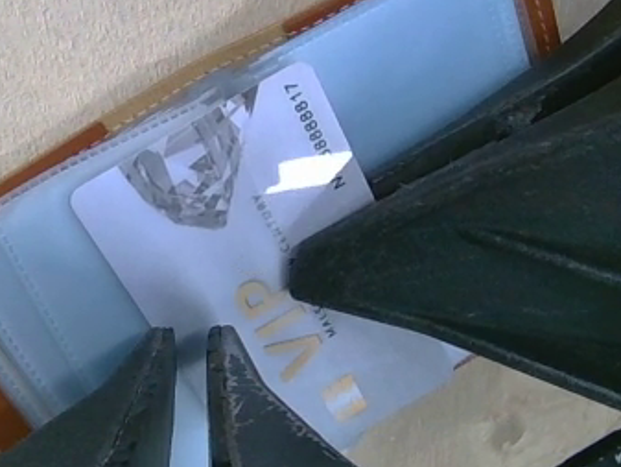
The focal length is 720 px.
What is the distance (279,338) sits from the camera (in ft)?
0.524

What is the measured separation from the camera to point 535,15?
189 mm

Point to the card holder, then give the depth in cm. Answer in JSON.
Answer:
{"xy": [422, 52], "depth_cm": 15.6}

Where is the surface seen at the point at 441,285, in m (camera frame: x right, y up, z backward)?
(0.025, -0.010, -0.145)

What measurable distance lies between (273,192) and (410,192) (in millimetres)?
28

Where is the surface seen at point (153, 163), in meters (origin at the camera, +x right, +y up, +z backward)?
(-0.031, 0.014, -0.138)

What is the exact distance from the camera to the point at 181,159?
14.0 centimetres

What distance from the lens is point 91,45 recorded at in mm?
139

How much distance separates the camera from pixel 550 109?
149 mm

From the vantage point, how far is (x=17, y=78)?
133mm

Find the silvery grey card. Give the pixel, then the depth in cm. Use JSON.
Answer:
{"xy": [238, 272], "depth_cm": 15.1}

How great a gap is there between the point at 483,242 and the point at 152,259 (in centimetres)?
6.4

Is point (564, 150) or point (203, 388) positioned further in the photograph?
point (203, 388)

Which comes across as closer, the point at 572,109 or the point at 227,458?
the point at 227,458

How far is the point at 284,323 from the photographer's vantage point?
6.25 inches

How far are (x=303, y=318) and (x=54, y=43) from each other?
0.078 meters

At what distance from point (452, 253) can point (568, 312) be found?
2.6 centimetres

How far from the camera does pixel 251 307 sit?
0.507 ft

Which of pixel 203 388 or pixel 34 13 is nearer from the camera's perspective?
pixel 34 13
